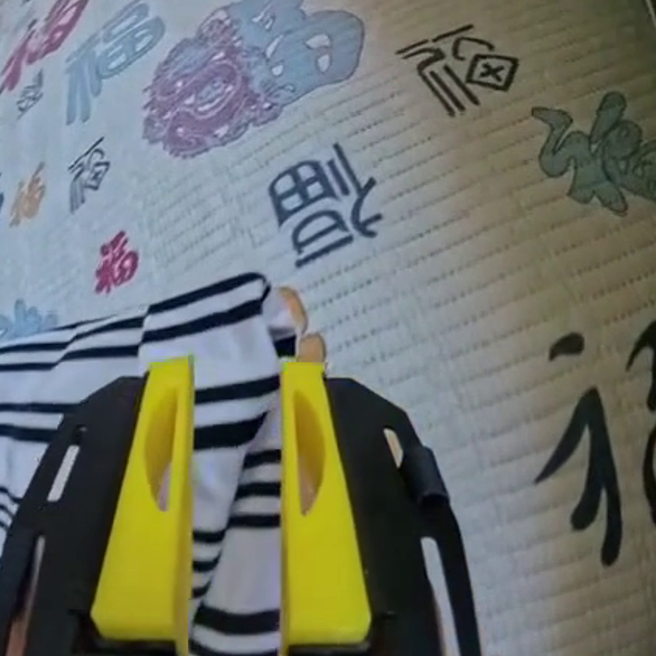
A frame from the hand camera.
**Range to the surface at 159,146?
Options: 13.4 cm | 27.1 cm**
27.1 cm

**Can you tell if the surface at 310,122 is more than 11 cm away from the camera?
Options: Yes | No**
Yes

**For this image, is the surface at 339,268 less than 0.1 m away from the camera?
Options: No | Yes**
No

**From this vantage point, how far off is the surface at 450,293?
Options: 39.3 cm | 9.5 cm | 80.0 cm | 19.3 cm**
19.3 cm

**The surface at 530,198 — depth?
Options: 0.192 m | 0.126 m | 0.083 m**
0.192 m

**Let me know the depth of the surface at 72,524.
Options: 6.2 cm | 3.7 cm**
6.2 cm

